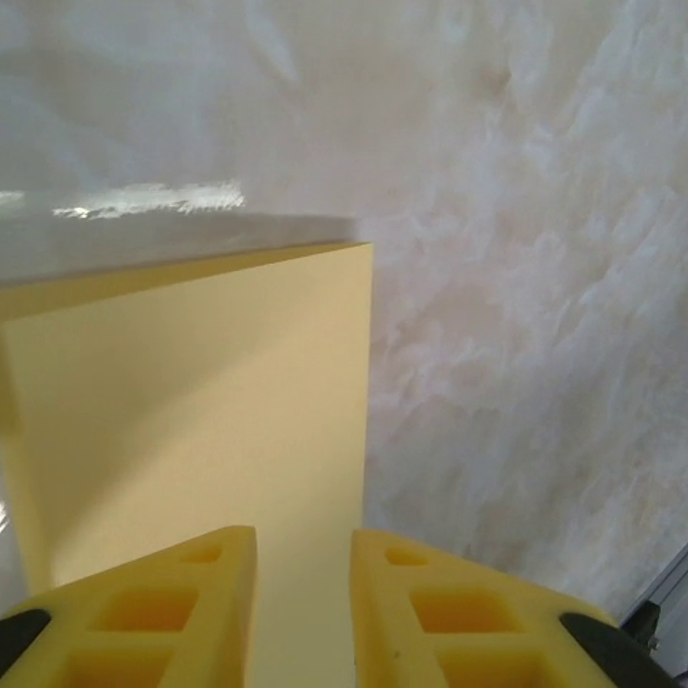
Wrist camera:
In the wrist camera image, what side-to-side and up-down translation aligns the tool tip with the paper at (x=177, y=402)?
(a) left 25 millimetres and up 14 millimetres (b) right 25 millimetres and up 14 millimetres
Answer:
a
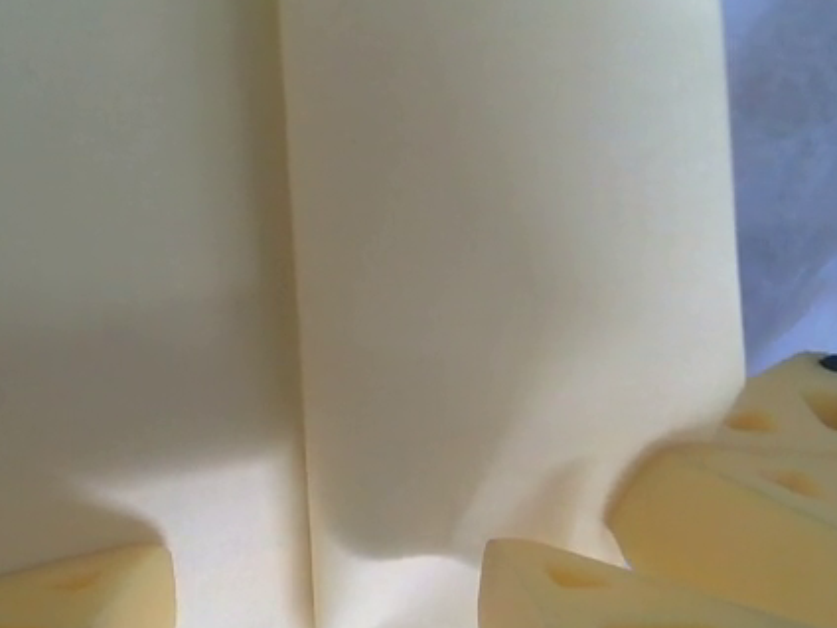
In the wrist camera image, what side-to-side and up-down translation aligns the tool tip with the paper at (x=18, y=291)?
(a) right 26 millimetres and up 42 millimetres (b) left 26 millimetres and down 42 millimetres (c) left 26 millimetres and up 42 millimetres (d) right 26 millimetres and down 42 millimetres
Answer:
c
